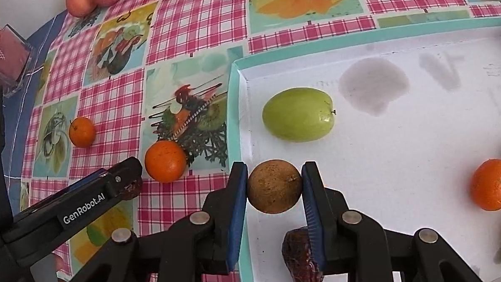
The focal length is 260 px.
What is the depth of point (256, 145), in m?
0.202
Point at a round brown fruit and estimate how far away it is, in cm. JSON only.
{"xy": [275, 187], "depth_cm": 10.4}
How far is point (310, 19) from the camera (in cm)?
23.7
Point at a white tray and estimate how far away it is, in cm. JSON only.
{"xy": [236, 117], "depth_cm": 19.5}
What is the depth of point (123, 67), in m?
0.274
